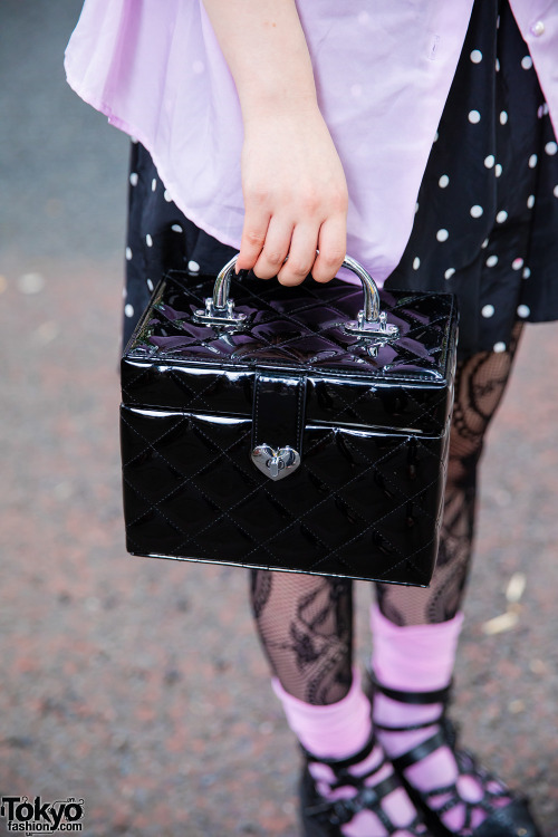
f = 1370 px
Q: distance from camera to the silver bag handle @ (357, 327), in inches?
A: 36.9 inches
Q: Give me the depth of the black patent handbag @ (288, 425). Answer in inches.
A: 35.7 inches
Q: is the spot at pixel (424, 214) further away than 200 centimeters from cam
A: nope
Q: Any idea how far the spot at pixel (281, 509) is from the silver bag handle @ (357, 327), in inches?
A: 5.3 inches
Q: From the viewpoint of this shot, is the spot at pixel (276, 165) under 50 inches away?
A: yep
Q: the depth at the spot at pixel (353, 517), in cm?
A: 94.2 centimeters
